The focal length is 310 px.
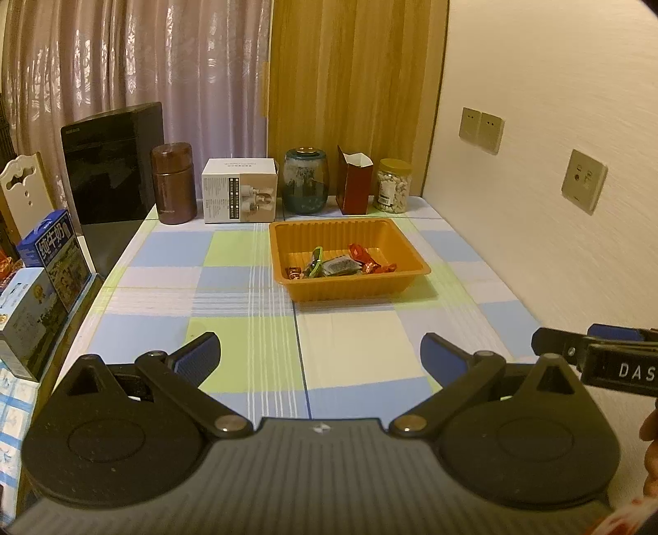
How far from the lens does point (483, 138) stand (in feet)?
2.10

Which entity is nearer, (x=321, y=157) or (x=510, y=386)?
(x=510, y=386)

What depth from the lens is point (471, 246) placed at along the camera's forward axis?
73.8cm

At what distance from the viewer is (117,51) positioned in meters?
1.07

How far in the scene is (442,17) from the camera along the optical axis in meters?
0.65

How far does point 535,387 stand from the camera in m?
0.06

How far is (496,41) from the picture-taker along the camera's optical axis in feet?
1.66

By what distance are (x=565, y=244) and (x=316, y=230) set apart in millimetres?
511

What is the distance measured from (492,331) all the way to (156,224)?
81.1 centimetres

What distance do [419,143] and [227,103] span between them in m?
1.07

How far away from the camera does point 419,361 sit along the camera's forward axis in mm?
432

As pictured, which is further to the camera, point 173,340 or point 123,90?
point 123,90

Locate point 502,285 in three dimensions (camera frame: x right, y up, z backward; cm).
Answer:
(40.6, -5.6, -60.4)

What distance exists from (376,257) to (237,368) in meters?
0.39

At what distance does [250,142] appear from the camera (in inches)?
61.64

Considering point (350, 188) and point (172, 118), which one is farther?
point (172, 118)

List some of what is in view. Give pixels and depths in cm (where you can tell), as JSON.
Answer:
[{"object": "red carton", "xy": [354, 181], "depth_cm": 77.4}, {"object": "brown flask", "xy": [173, 183], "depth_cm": 67.4}, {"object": "white box", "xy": [239, 191], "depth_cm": 71.2}, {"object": "black appliance", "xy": [111, 165], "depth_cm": 80.4}, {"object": "dark glass jar", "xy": [306, 181]}, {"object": "orange plastic tray", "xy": [415, 264], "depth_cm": 55.6}]

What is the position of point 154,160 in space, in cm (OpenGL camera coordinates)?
(-40.5, 24.2, -64.0)
